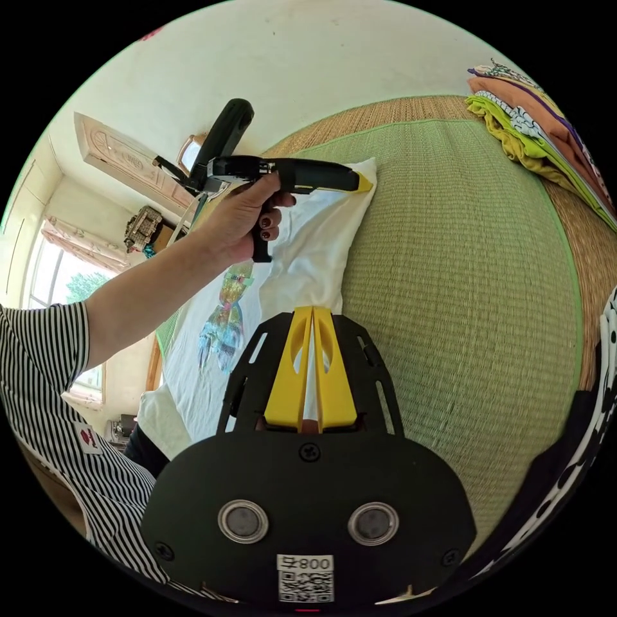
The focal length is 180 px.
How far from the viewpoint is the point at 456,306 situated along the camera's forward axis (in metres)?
0.123

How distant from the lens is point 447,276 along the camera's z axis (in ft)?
0.437

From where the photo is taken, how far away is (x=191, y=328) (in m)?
0.398

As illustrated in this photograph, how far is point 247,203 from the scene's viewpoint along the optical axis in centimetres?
15.3

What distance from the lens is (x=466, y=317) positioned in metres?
0.115

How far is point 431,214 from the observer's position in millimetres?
156

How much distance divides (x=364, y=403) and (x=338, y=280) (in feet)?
0.471

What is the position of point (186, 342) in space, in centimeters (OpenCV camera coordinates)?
(-32.7, 7.8, 39.6)

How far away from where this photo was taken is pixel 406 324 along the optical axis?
14.4 cm

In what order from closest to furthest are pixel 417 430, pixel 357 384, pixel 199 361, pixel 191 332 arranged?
pixel 357 384 → pixel 417 430 → pixel 199 361 → pixel 191 332

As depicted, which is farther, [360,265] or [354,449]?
[360,265]

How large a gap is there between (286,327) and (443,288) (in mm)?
137

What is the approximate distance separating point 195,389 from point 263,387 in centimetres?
35.2

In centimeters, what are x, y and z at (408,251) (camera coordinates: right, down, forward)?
(9.8, -6.1, 16.1)

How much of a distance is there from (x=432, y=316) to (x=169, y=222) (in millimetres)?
2993

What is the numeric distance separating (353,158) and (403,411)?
1.291 ft

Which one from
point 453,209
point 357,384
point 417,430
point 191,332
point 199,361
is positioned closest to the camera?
point 357,384

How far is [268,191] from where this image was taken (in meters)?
0.155

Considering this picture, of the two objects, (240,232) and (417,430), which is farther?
(240,232)

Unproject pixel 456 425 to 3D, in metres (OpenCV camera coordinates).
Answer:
(0.110, 0.087, 0.094)

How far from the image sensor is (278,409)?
61 millimetres

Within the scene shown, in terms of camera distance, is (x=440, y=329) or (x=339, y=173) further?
(x=339, y=173)

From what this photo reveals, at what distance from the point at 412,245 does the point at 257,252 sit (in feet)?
0.584
